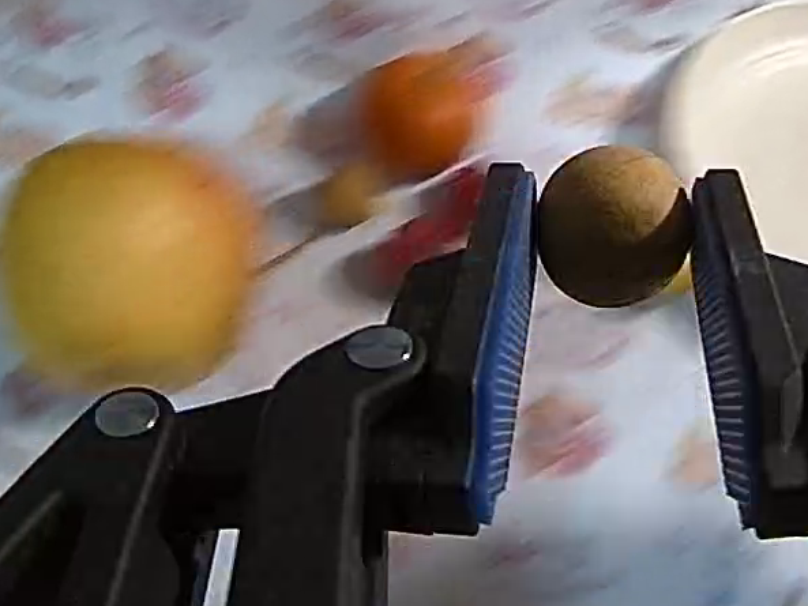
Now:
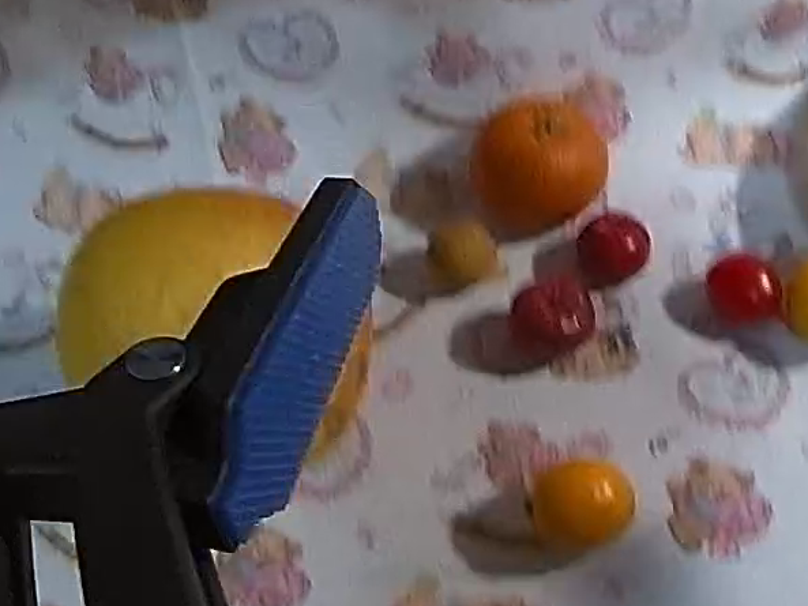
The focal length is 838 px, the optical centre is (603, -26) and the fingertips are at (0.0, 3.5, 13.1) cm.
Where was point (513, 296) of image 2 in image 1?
[386, 236]
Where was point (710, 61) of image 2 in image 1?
[583, 28]
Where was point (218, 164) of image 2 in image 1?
[136, 108]
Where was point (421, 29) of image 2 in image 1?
out of view
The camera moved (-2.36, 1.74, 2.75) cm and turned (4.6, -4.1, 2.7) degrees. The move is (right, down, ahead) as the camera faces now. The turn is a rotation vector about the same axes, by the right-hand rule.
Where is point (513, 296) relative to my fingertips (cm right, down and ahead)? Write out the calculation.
Same point in image 1: (386, 236)
Lens distortion: too large to triangulate
Depth by eye ≈ 24.9 cm
Right of the camera ≈ -2.8 cm
Down from the camera ≈ 10.1 cm
Offset = (right, down, depth) - fingertips = (-2.8, 10.1, 24.9) - (0.0, 3.5, 13.1) = (-2.8, 6.6, 11.8) cm
Between the fingers? no
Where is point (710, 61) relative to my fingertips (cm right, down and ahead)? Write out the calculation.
Same point in image 1: (583, 28)
Lens distortion: small
Without the rotation = (583, 28) rotated by (-4.6, 4.1, -2.7) degrees = (647, 96)
Parallax in x = 647 - 710 = -63 px
Pixels from centre = 647 - 603 = 44 px
Depth = (focal length * move right - pixels from centre * move ahead) / parallax = (838 * (-2.36) - 44 * 2.75) / (-63) = (-1977.68 - 121) / (-63) = -2098.68 / (-63) = 33.3 cm
Right of the camera = (x - centre x) * depth / focal length = (710 - 603) * 33.3 / 838 = 4.3 cm
Down from the camera = (y - centre y) * depth / focal length = (61 - (-26)) * 33.3 / 838 = 3.5 cm
Offset = (right, down, depth) - fingertips = (4.3, 3.5, 33.3) - (0.0, 3.5, 13.1) = (4.3, 0.0, 20.2) cm
Between the fingers? no
